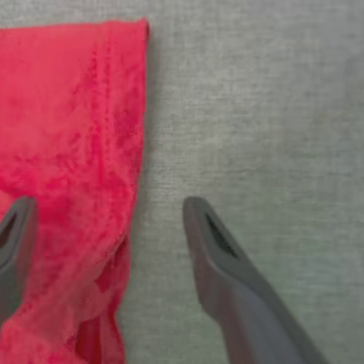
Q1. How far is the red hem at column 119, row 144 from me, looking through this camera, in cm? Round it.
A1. Approximately 12 cm.

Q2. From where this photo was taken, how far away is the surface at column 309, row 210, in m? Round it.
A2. Approximately 0.14 m.

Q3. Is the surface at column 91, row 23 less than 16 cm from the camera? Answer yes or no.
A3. Yes.

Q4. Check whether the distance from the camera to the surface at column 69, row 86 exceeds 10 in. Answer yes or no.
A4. No.

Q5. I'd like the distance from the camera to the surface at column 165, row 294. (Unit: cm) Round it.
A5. Approximately 13 cm.

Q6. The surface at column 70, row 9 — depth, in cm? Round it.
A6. Approximately 14 cm.

